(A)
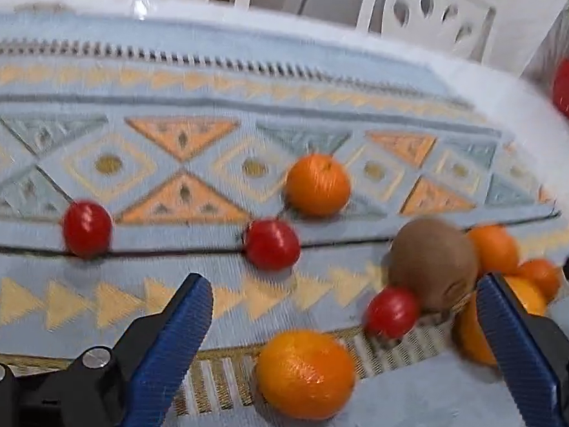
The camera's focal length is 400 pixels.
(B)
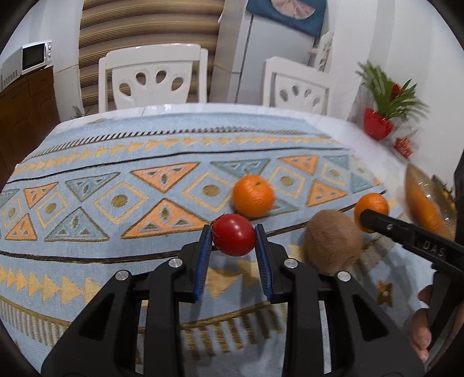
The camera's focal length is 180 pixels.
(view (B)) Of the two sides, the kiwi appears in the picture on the right.
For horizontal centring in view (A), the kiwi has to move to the left.
